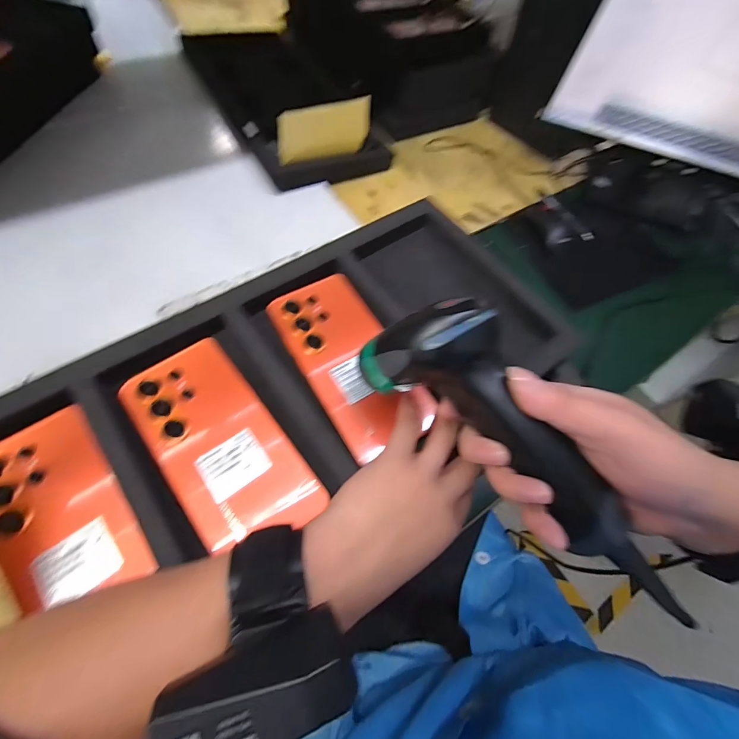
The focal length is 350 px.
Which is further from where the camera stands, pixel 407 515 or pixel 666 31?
pixel 666 31

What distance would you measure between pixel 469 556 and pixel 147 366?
48.3cm

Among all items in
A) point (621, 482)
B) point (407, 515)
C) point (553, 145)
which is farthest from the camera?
point (553, 145)

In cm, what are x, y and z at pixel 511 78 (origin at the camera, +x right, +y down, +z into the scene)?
(27.1, -55.8, 67.6)

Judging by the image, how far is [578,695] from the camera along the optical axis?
21.4cm

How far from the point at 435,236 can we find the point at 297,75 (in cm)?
58.5

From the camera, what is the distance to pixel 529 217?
0.616 metres

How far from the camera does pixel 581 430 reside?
0.559ft

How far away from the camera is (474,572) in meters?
0.494

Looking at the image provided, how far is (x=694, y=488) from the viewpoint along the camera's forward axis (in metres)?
0.163

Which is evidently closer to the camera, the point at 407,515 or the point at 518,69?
the point at 407,515

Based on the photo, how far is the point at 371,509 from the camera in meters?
0.196

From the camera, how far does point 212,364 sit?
0.282 m

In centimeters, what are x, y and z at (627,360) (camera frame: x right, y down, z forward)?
(36.9, -1.3, 50.4)

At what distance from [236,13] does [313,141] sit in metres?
0.665

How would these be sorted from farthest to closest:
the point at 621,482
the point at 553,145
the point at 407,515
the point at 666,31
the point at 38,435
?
the point at 553,145
the point at 666,31
the point at 38,435
the point at 407,515
the point at 621,482

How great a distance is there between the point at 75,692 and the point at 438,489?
0.621 feet

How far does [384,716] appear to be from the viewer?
0.289 metres

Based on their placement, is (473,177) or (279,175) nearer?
(279,175)

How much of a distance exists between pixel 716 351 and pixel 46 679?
3.423ft

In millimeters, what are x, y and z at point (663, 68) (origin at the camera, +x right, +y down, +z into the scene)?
(421, -432, 505)

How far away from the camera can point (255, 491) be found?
24.3cm

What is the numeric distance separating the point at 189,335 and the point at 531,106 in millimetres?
776
